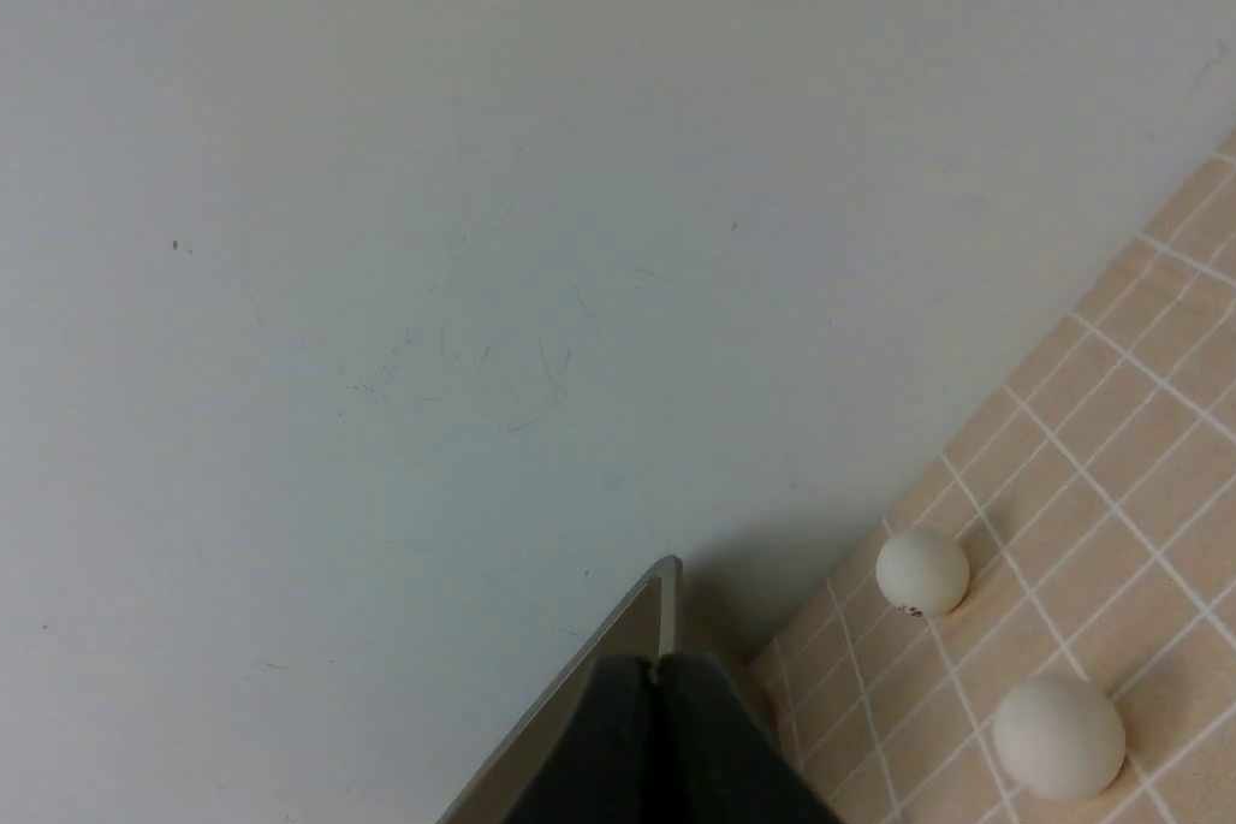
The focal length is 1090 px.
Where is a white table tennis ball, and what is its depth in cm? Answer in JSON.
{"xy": [1058, 731], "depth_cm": 34.0}
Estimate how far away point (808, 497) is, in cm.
61.9
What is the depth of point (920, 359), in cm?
58.3
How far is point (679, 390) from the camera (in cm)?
59.7
